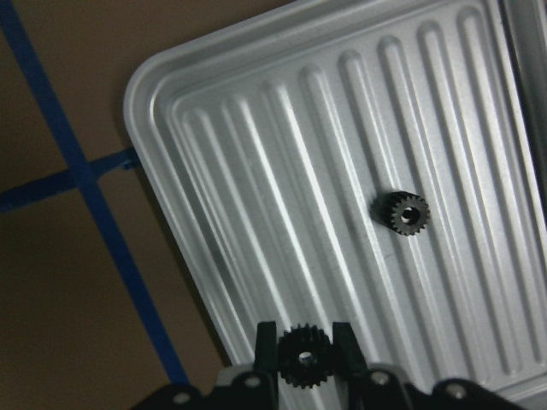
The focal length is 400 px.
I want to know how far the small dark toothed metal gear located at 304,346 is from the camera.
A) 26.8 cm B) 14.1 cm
B)
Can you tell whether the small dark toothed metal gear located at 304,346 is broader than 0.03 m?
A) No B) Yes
A)
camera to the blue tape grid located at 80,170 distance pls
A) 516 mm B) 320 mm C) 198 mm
C)
